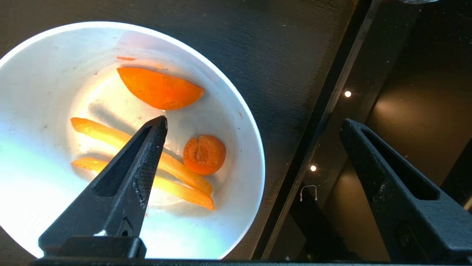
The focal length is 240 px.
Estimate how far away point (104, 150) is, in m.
0.142
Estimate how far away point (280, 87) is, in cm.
13.3
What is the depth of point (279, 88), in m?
0.133
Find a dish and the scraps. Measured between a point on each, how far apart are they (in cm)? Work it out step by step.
Dish: pixel (44, 92), depth ≈ 11.2 cm
Scraps: pixel (159, 87), depth ≈ 12.9 cm
Gap in the image plane ≈ 5.0 cm
Depth gap = 12.9 - 11.2 = 1.7 cm
Straight-line distance = √(gap in the image plane² + depth gap²) = √(5.0² + 1.7²) = 5.3 cm
